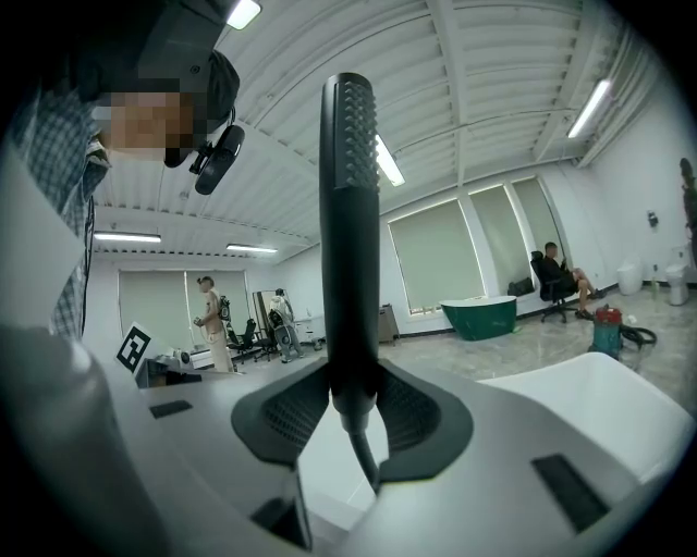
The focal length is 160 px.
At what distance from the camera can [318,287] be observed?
4604mm

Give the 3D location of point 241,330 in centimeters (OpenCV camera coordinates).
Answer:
(-313.7, 151.4, 404.8)

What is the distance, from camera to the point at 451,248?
3.076 metres

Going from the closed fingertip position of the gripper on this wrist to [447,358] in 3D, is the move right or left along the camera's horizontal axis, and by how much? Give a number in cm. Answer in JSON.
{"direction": "right", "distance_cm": 137.3}

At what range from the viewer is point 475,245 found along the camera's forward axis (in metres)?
2.767

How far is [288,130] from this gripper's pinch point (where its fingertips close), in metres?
2.243

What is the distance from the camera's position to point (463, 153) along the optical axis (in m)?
1.831

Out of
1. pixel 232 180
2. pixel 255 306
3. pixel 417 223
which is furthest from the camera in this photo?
pixel 255 306

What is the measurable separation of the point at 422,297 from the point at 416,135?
9.803 ft

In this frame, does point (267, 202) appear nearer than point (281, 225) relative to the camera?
Yes

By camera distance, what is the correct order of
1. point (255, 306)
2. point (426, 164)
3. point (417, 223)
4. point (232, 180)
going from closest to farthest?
1. point (232, 180)
2. point (426, 164)
3. point (417, 223)
4. point (255, 306)

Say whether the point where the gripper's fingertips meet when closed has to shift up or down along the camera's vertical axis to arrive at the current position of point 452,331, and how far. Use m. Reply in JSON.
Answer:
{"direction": "down", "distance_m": 1.047}

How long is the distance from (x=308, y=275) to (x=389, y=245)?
250.0 cm

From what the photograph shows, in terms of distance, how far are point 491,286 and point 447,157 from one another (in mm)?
2505

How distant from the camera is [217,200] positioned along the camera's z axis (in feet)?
6.759

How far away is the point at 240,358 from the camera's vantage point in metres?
3.688

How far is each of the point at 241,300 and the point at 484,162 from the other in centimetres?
677.7

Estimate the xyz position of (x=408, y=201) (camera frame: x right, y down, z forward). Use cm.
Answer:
(120.1, -158.0, 316.2)

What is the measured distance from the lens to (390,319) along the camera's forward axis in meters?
3.274

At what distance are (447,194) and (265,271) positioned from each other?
5.532 m

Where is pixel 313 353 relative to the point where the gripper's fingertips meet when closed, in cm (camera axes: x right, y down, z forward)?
(-92.1, 178.6, 360.3)

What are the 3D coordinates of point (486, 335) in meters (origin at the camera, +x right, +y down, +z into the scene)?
(2.171, 0.945, 2.130)

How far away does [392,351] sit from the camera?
2.829 m

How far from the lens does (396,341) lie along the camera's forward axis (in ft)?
10.982

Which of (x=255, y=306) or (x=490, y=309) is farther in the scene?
(x=255, y=306)

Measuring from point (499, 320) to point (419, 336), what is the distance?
5.311ft

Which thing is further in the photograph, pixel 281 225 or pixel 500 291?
pixel 281 225
